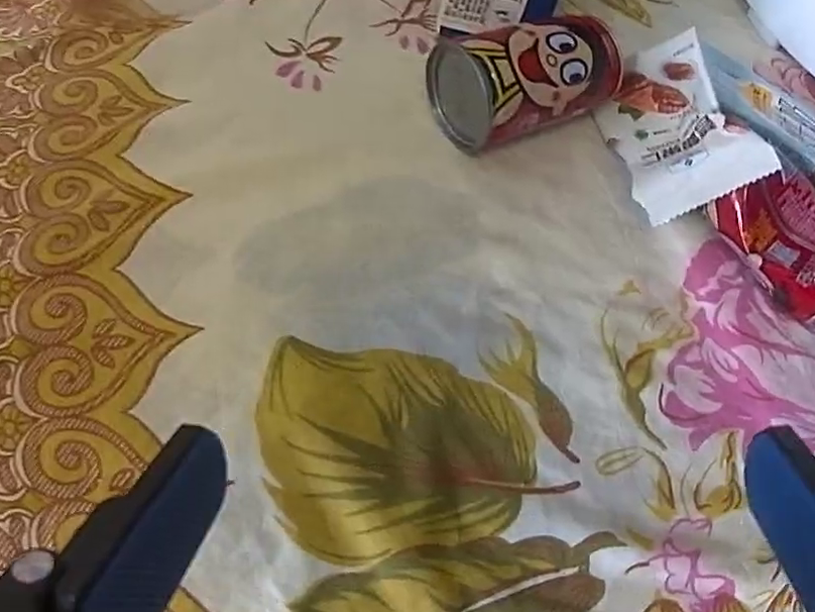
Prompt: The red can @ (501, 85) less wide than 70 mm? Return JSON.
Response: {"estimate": true}

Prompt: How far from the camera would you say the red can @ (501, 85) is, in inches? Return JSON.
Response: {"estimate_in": 10.0}

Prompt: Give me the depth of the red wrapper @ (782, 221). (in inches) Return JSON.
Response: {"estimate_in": 10.9}

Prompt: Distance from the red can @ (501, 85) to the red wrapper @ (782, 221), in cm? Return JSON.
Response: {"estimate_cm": 15.0}

